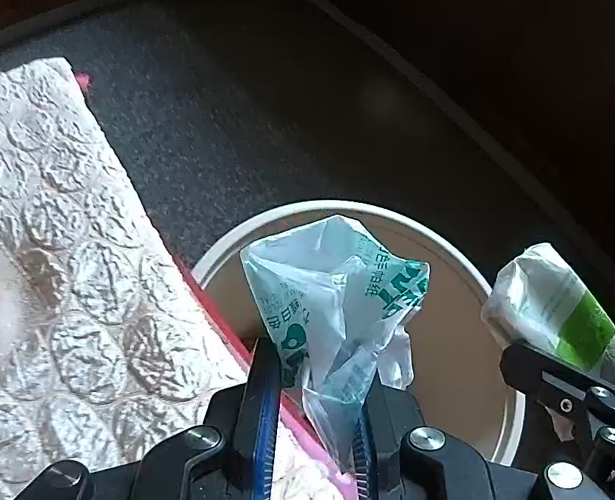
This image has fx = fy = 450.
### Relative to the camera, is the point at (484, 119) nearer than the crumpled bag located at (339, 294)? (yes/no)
No

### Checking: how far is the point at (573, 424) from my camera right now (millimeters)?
Somewhere near 124 mm.

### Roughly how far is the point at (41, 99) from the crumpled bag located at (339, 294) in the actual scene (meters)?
About 0.259 m.

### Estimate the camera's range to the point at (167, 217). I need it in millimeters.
Estimated at 865 mm.

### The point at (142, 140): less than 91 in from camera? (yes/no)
Yes

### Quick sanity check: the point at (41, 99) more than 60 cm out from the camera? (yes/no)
No

